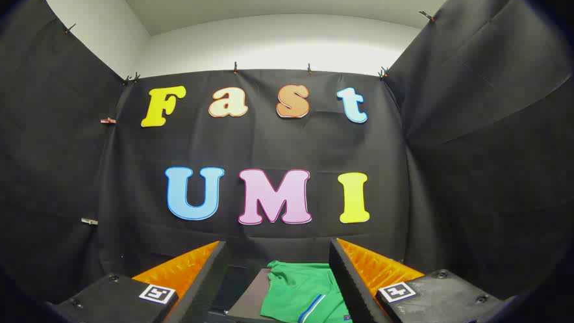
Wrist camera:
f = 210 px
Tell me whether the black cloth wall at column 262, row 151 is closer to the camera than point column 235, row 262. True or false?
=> false
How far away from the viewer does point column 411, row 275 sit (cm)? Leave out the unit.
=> 8.3
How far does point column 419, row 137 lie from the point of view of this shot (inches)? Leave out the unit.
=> 39.1
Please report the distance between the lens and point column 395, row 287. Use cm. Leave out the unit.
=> 7.0
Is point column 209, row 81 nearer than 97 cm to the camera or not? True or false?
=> false
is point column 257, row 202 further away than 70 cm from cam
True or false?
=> true
